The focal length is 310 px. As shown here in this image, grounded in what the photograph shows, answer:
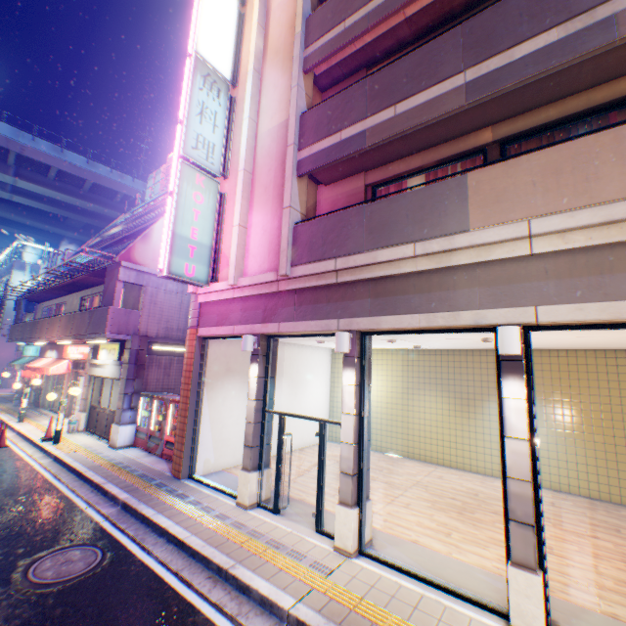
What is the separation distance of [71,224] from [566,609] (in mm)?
69390

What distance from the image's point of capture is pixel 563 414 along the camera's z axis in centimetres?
998

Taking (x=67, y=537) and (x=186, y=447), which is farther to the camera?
(x=186, y=447)

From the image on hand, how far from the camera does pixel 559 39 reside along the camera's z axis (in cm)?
491

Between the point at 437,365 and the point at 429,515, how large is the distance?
605 cm

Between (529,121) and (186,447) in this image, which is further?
(186,447)

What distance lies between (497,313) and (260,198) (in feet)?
22.7

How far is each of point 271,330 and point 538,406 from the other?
365 inches

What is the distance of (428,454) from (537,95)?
37.7 ft

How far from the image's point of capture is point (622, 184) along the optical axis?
418cm

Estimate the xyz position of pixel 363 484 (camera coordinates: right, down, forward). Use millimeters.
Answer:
(998, 3400, 6199)

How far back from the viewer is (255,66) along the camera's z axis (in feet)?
32.7

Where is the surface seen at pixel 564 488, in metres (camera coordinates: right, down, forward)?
(7.80, 5.43, 9.69)

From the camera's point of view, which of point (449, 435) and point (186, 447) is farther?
point (449, 435)

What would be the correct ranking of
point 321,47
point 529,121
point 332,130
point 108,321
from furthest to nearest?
point 108,321 → point 321,47 → point 332,130 → point 529,121

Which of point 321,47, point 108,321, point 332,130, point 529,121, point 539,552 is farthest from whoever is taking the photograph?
point 108,321

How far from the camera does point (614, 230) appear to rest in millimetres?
4219

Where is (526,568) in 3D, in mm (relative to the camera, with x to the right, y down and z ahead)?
(2942, 3521, 4309)

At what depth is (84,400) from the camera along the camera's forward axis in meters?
14.7

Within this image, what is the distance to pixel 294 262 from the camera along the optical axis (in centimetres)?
760

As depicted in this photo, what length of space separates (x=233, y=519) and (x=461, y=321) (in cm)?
642

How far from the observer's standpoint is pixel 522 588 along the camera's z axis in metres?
4.27

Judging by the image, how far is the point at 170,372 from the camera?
13969mm
